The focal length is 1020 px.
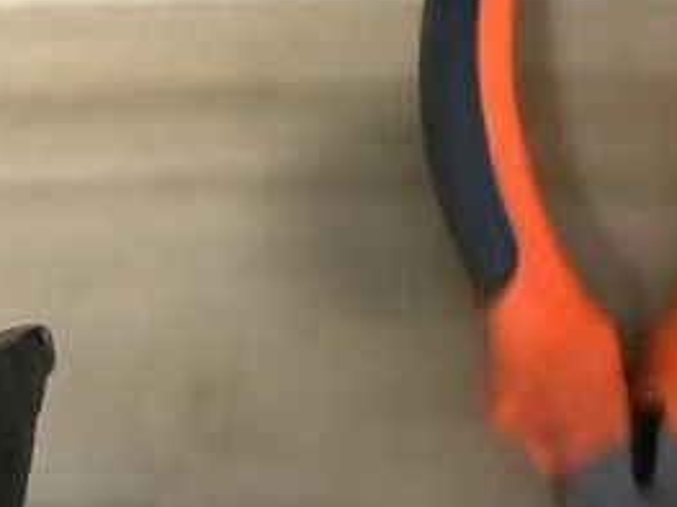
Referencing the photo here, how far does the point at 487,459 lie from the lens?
15.3 cm

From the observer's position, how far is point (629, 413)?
145mm

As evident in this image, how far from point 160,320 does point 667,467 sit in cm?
7.7

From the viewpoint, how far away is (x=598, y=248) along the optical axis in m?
0.16

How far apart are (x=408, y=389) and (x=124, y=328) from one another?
0.147 ft

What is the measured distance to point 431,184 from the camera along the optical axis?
6.52 inches

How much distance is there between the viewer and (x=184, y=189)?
0.16 metres

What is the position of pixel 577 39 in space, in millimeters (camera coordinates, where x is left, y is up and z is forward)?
(-40, 36, 174)

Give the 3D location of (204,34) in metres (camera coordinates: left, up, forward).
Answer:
(0.022, 0.037, 0.171)

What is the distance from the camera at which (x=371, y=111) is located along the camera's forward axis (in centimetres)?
16.9

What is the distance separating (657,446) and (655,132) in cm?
5.4

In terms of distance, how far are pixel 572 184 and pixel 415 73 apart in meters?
0.03

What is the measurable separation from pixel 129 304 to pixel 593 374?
70mm

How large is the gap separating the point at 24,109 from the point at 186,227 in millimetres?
34

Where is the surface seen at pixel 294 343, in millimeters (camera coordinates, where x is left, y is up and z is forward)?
(7, -14, 158)

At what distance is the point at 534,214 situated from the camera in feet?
0.48

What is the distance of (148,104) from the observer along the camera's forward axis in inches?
6.58

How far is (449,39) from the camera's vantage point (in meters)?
0.15
